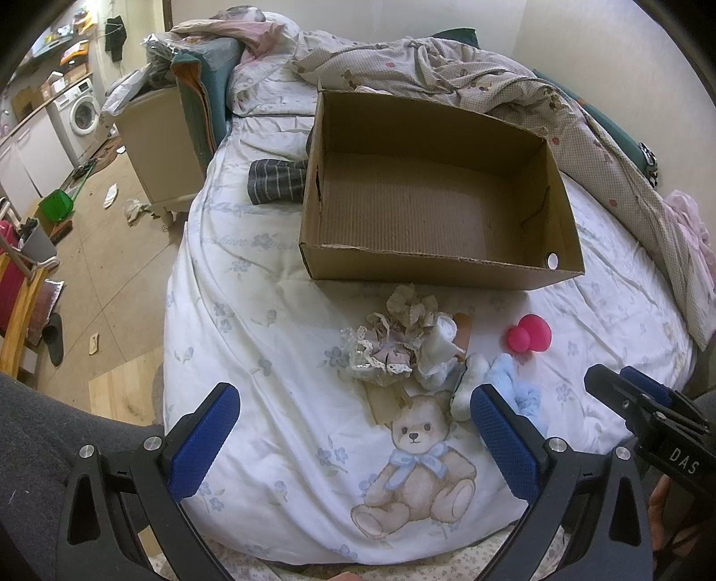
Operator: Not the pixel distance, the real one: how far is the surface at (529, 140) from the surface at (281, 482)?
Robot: 45.2 cm
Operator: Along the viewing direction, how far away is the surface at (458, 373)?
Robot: 25.0 cm
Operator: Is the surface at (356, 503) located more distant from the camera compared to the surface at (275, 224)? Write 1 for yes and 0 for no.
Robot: 0
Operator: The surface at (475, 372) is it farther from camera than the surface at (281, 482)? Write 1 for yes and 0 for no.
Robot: 1
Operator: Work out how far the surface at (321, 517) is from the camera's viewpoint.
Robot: 17.4 cm
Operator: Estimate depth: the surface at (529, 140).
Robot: 24.8 cm
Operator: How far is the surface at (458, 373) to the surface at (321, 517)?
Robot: 18.2 cm
